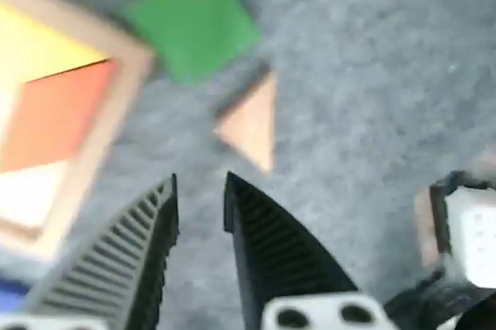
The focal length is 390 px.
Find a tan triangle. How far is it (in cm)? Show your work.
Position in the image: (251, 120)
Opposite edges: (217, 121), (274, 122)
Size in pixels = √((274 − 217)² + (122 − 121)²) = 57 px
Physical size ≈ 2.3 cm
Depth = focal length × physical size ÷ size in pixels = 390 × 2.3 ÷ 57 = 15.7 cm
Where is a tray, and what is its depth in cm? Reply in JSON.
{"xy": [90, 164], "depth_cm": 17.1}
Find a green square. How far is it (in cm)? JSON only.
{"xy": [193, 16], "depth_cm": 13.9}
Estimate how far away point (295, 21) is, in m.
0.149
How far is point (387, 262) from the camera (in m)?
0.216
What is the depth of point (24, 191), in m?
0.180
